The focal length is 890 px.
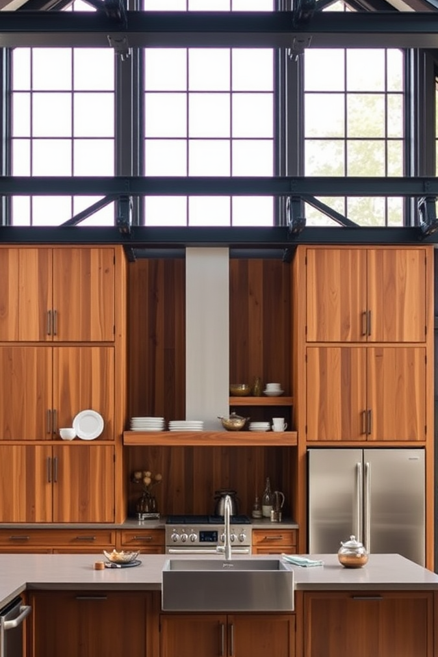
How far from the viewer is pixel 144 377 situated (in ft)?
25.8

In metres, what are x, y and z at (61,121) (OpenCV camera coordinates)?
(-1.40, -1.83, 7.92)

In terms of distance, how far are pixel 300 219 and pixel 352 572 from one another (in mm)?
2811

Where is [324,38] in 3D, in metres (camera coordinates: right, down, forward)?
(0.53, -1.47, 4.53)

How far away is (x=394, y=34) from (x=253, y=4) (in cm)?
381

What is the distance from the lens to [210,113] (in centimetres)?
799

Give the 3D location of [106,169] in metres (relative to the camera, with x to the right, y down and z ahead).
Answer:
(-1.00, -1.41, 7.92)

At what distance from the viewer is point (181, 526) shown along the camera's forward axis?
7082 mm

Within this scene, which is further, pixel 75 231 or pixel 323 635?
pixel 75 231

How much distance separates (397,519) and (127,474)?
2.33 m

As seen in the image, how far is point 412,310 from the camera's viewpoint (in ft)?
24.2

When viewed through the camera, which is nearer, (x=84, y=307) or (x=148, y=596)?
(x=148, y=596)

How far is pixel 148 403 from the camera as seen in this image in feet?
25.7

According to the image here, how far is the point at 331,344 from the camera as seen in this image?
24.0 feet

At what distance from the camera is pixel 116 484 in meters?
7.21

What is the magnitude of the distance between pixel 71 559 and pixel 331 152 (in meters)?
4.27

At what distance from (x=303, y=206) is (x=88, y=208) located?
174 cm

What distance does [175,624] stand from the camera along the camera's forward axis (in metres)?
5.08

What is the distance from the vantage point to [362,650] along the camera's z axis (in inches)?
201

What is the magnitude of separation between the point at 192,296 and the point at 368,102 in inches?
94.6

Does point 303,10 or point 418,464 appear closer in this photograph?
point 303,10
